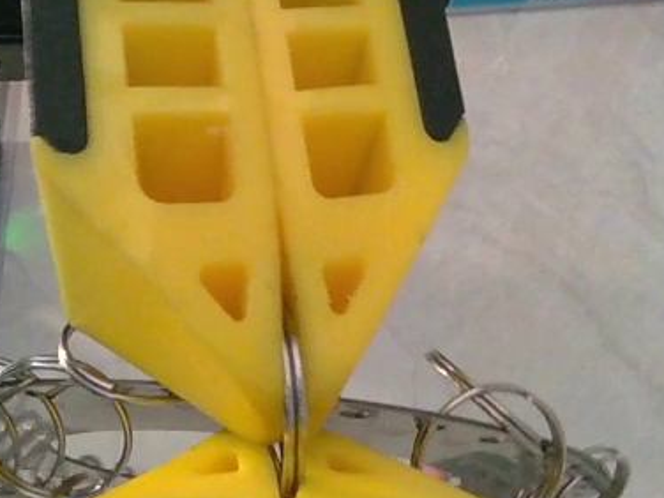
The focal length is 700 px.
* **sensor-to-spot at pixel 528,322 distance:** 42.8 centimetres
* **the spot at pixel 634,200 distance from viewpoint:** 51.1 centimetres
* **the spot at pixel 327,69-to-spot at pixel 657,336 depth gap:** 34.6 centimetres
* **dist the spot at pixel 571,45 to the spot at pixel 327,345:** 64.8 centimetres
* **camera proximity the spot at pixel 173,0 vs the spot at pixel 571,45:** The spot at pixel 173,0
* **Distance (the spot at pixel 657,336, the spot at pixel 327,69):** 40.3 centimetres
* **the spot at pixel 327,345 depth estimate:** 7.5 centimetres
